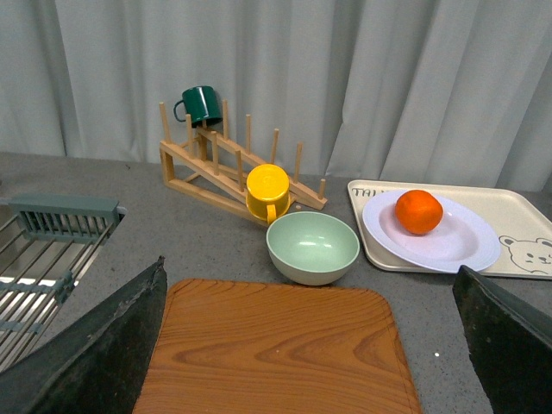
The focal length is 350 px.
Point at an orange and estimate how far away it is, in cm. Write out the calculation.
Pixel: (419, 211)
Opposite edges: (402, 195), (434, 227)
Size in pixels = √((434 − 402)² + (227 − 195)²) = 45 px
True size ≈ 7.7 cm
Depth = focal length × true size ÷ size in pixels = 350 × 7.7 ÷ 45 = 59.9 cm
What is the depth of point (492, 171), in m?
0.777
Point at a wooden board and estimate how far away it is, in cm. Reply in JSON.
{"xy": [276, 354], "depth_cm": 39.9}
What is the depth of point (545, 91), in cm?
68.8
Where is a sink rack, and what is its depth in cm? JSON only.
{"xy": [43, 250], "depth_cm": 62.6}
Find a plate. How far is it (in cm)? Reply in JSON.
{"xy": [457, 250], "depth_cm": 59.3}
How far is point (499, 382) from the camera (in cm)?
8.1
